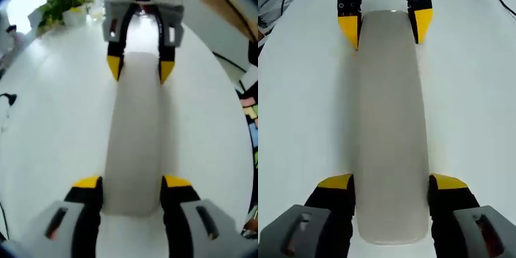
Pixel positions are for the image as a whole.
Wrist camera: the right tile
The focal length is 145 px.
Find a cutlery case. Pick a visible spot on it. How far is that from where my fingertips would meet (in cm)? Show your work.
Where the fingertips would meet: at (405, 170), depth: about 12.8 cm
Cutlery case: at (388, 124), depth: about 10.3 cm
Forward = object depth - fingertip depth = 10.3 - 12.8 = -2.5 cm
Right of the fingertips: about -1.5 cm
Down from the fingertips: about -4.6 cm
Total distance = sqrt(forward^2 + right^2 + down^2) = sqrt((-2.5)^2 + (-1.5)^2 + (-4.6)^2) = 5.4 cm
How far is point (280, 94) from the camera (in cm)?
14.4
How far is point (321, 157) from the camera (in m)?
0.125
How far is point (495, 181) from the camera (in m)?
0.116
